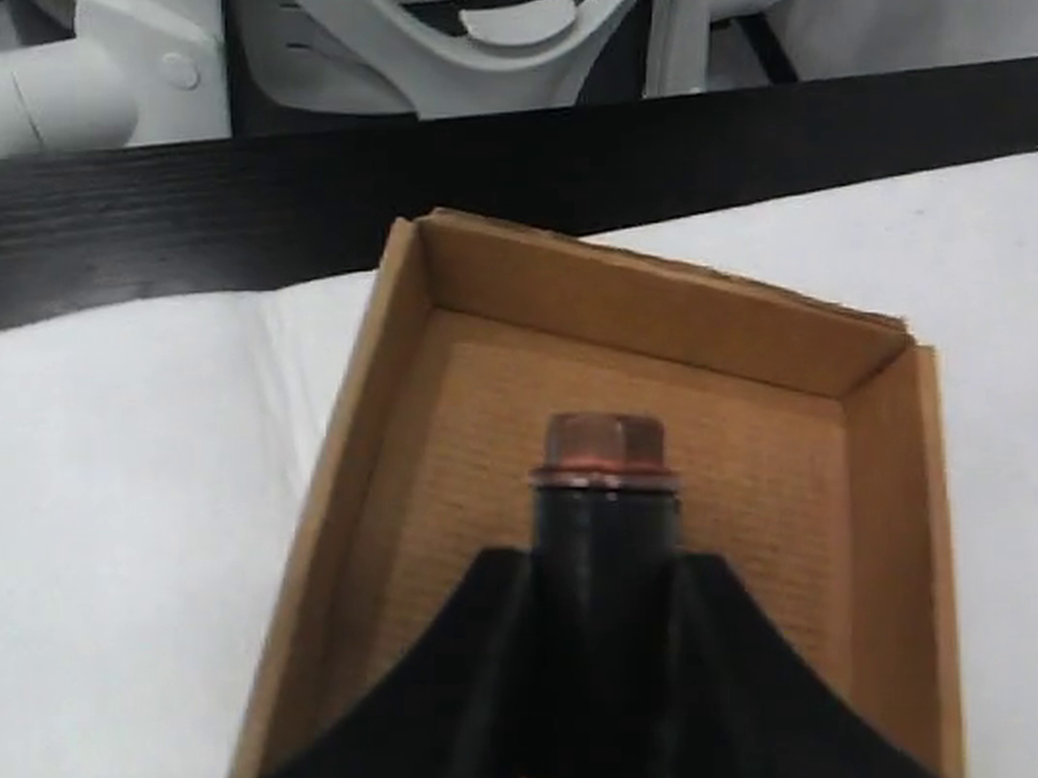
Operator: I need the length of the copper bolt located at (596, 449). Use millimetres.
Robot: 14 mm or so.
